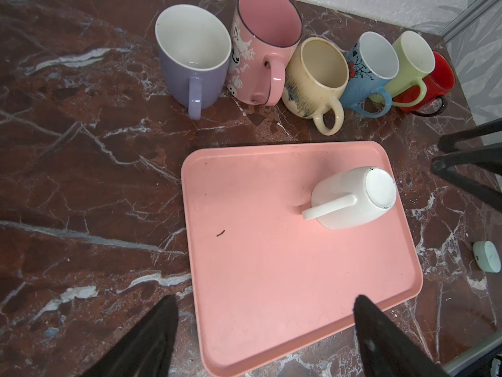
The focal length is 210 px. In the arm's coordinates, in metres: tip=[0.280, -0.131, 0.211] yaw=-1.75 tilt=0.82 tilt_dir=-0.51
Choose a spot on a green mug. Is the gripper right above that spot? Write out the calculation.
Green mug: pixel (411, 65)
Going straight down, the gripper lands at: (215, 277)
Error right in the image ≈ 0.301 m
Error up in the image ≈ 0.316 m
Image right, in the arm's axes = (cos(yaw), sin(yaw)) = (cos(-1.75), sin(-1.75)) = (-0.178, -0.984)
Image up, in the arm's axes = (-sin(yaw), cos(yaw)) = (0.984, -0.178)
Move = error right · image right + error up · image up = 0.301 · (-0.178, -0.984) + 0.316 · (0.984, -0.178) = (0.257, -0.352) m
New position = tip + move = (0.280, -0.131) + (0.257, -0.352) = (0.537, -0.483) m
Length of the move = √(0.257² + (-0.352)²) = 0.436 m
Lined up (within 0.02 m)? 0.436 ≥ 0.02, so no
